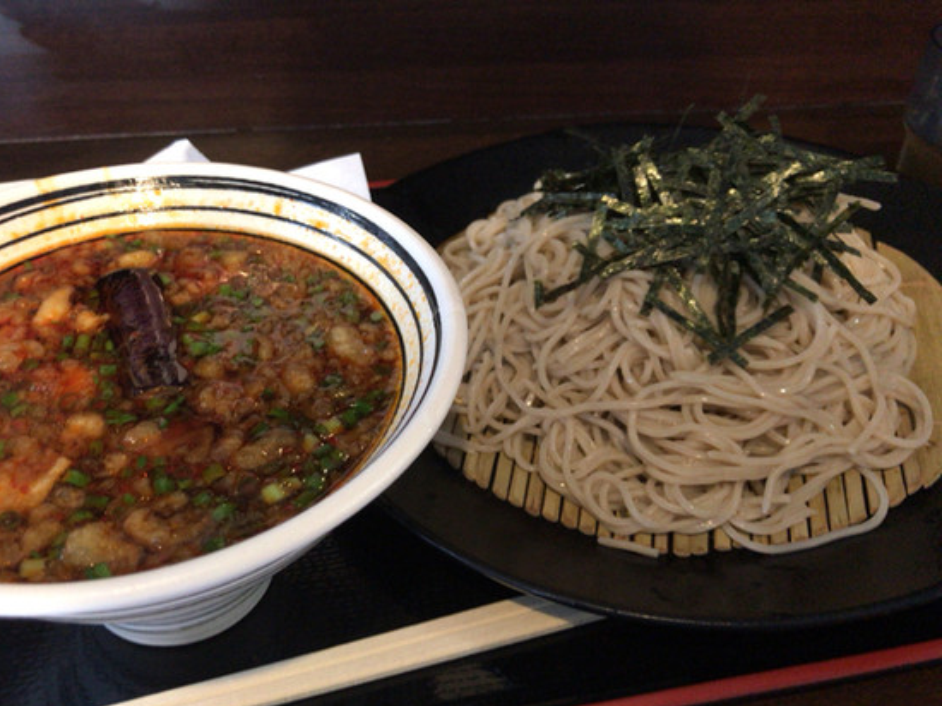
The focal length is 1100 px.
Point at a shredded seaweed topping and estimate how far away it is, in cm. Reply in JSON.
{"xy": [713, 221], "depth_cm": 38.7}
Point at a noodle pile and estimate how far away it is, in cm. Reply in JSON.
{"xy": [673, 396], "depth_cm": 39.4}
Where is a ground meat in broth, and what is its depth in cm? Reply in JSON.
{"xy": [105, 448], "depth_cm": 27.9}
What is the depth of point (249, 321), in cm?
31.1
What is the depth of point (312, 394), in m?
0.29
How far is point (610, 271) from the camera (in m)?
0.40
